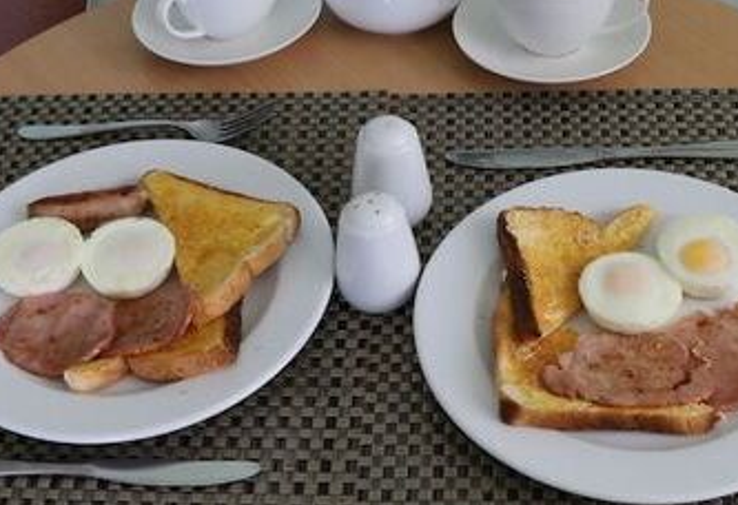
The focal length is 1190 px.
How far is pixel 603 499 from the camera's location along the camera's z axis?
2.40 feet

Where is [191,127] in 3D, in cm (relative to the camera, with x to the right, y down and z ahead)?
(-15, -11, 104)

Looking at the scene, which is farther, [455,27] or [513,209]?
[455,27]

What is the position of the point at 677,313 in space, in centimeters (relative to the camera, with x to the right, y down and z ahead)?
(22, 4, 83)

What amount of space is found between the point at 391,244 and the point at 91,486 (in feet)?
0.85

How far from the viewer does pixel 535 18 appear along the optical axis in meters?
1.02

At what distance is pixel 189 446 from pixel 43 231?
217 mm

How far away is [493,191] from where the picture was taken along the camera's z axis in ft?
3.16

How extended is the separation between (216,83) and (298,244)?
27cm

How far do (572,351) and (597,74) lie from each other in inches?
13.1

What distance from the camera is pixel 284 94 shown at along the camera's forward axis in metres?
1.09

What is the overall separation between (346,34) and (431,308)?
40 centimetres

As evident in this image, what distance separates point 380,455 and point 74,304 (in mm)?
260

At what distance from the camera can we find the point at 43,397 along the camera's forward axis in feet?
2.71

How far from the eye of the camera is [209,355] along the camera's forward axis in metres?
0.83

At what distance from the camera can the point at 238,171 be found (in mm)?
976

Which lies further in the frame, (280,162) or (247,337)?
(280,162)

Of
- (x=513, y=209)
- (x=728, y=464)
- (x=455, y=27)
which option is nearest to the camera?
(x=728, y=464)

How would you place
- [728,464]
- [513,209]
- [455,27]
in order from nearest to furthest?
1. [728,464]
2. [513,209]
3. [455,27]

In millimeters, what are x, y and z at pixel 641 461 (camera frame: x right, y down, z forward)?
(174, 133, 745)

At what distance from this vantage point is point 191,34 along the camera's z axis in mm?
1126

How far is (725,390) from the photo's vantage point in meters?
0.79
